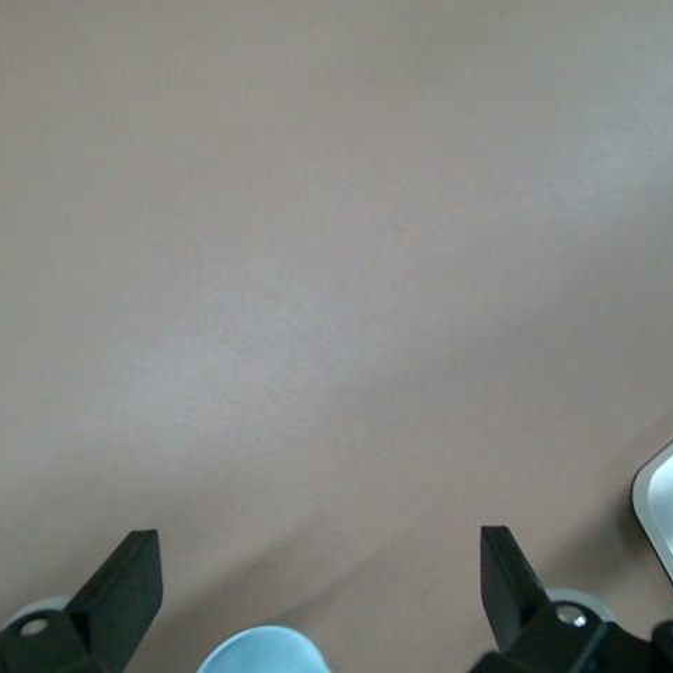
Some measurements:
Moving straight along its axis, the tool tip reaches the level of the pale blue cup near column 261, row 648 after 11.3 centimetres.
Getting the TCP in line with the pale blue cup near column 261, row 648 takes 3.9 centimetres left and 12.1 centimetres down.
